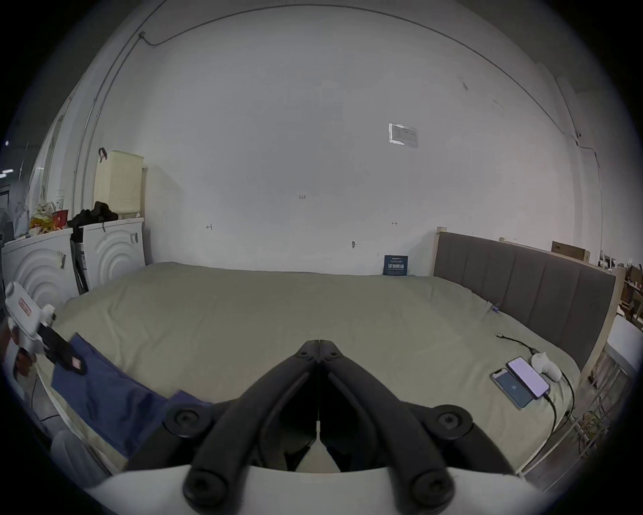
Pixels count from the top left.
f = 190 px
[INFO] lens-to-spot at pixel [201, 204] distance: 1.114m
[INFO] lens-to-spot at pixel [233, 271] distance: 1.079m
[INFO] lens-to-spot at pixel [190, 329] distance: 0.453m
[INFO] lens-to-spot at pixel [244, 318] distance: 0.564m
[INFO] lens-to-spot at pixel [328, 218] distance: 1.161m
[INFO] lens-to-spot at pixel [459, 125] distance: 1.015m
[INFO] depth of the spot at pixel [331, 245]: 1.195m
